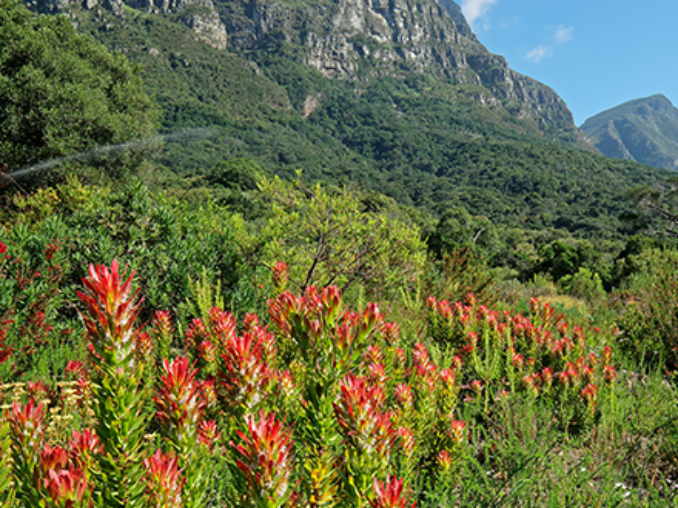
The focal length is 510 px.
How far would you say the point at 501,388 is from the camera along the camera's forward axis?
270 centimetres

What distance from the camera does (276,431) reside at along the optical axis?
0.82 meters

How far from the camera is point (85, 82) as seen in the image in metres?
15.9

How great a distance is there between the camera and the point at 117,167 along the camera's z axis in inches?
650

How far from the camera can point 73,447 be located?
1.02 m

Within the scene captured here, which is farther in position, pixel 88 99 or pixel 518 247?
pixel 518 247

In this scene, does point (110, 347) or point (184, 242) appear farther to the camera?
point (184, 242)

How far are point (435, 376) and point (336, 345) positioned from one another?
1.02 metres

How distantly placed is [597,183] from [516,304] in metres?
74.3

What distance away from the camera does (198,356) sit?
2335 millimetres

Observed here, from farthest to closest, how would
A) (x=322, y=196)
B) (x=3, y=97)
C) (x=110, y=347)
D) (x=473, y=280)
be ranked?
1. (x=3, y=97)
2. (x=473, y=280)
3. (x=322, y=196)
4. (x=110, y=347)

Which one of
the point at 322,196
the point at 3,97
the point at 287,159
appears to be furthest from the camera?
the point at 287,159

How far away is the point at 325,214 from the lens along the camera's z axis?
5.54 meters

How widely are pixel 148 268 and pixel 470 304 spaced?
3.31 m

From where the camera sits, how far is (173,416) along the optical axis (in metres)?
1.02

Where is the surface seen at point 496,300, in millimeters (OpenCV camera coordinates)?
(2124, 633, 6545)

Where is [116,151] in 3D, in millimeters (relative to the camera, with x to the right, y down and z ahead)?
(-6070, -2769, 16210)

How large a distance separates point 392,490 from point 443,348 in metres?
2.84

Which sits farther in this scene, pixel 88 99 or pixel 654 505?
pixel 88 99

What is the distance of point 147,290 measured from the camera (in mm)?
5302

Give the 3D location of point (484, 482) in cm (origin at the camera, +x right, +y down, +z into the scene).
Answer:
(57, 89, 185)

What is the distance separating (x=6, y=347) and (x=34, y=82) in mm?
12904

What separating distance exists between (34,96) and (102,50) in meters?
4.96
